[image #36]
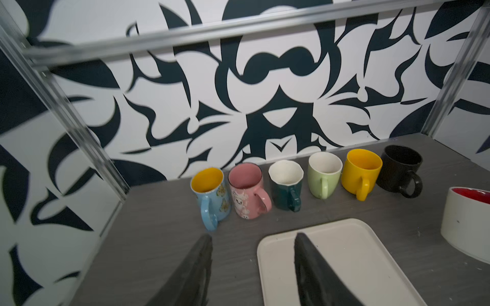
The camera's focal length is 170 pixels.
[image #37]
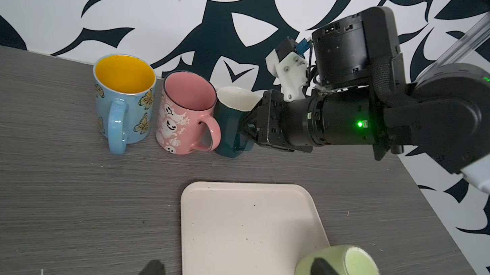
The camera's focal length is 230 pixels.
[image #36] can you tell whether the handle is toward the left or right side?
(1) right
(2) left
1
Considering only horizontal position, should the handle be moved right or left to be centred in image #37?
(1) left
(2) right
2
